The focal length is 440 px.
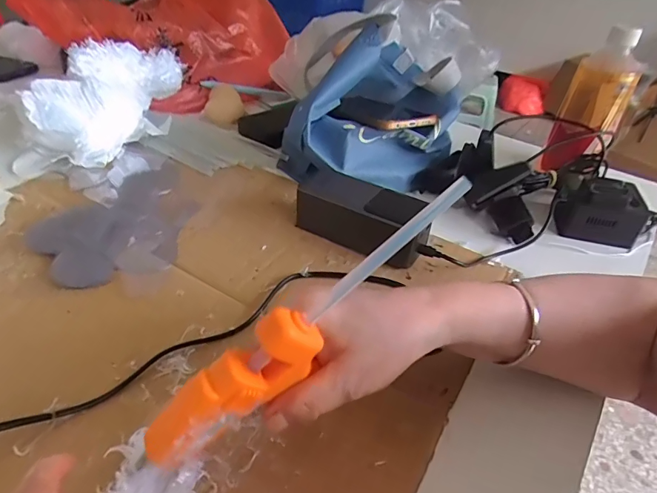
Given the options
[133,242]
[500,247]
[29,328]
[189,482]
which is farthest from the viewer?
[500,247]

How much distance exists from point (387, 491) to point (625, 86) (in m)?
0.50

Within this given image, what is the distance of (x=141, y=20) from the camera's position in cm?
72.8

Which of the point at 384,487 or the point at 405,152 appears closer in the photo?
the point at 384,487

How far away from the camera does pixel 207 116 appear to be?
67.7 centimetres

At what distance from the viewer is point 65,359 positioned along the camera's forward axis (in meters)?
0.32

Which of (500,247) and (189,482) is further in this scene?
(500,247)

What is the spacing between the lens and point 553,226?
500 mm

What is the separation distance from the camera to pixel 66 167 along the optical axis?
0.54m

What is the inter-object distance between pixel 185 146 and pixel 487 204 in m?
0.38

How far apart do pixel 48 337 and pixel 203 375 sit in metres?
0.18

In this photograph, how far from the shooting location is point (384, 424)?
11.71 inches

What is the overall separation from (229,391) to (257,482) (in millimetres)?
80

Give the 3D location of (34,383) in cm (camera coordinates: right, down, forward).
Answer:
(-20.1, 9.4, 30.4)

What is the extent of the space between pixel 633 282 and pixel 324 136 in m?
0.33

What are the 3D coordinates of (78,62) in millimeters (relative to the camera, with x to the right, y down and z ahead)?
(-328, -241, 583)

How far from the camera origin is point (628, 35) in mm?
496

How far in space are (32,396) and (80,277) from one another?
4.62 inches

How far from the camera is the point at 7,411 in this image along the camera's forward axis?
0.937ft

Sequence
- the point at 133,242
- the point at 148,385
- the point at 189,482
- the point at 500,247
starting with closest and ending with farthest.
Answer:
the point at 189,482, the point at 148,385, the point at 133,242, the point at 500,247

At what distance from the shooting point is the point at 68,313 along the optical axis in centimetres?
35.7

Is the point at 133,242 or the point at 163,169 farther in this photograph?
the point at 163,169

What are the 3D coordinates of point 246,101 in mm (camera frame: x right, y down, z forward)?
(-136, -240, 738)
